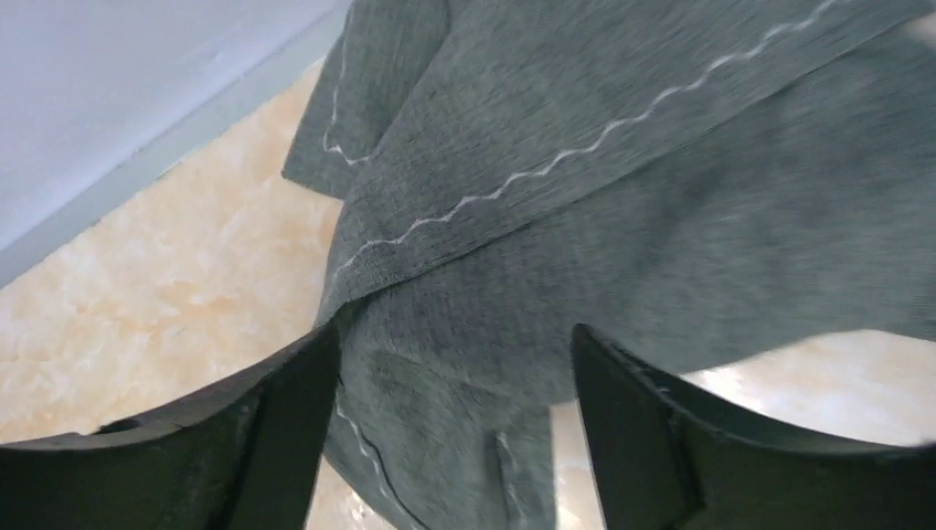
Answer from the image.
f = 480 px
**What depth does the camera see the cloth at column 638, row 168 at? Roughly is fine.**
~19 cm

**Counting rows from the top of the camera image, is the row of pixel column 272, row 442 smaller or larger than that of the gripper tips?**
larger

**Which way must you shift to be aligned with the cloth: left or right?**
right

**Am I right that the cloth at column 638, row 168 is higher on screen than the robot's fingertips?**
yes

